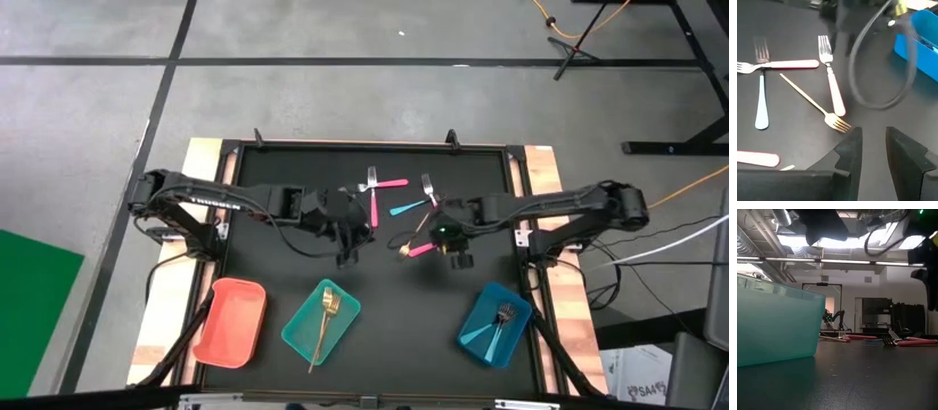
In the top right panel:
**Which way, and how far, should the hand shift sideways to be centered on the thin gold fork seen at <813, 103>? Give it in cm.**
Left: 9.3cm

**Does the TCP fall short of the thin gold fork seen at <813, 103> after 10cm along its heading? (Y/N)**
Y

